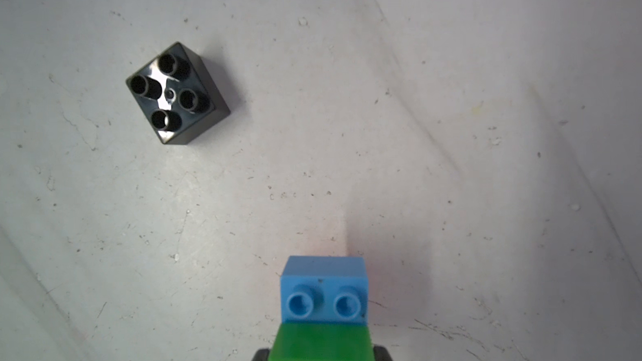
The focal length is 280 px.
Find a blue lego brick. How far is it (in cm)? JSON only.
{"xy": [324, 283], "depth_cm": 9.3}
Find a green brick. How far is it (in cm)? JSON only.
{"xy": [321, 357], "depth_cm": 7.6}
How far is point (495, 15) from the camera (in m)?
0.131
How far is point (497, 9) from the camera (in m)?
0.130
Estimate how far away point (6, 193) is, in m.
0.160
